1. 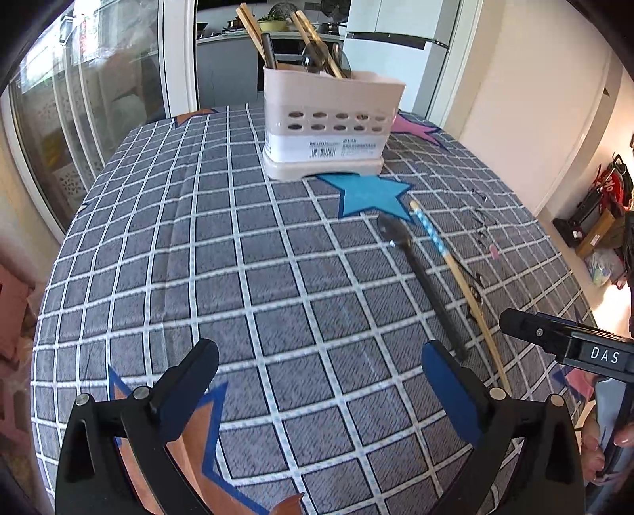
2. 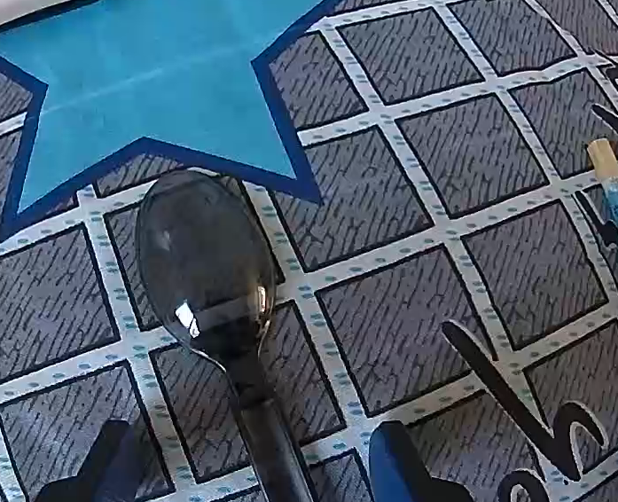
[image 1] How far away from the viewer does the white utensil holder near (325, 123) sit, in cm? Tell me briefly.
Its depth is about 22.4 centimeters.
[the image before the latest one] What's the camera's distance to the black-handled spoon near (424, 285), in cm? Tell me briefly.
About 20.2 centimeters from the camera.
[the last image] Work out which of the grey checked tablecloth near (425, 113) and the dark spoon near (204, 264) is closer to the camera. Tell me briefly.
The closer one is the dark spoon.
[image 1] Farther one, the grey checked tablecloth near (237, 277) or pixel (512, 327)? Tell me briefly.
That would be the grey checked tablecloth near (237, 277).
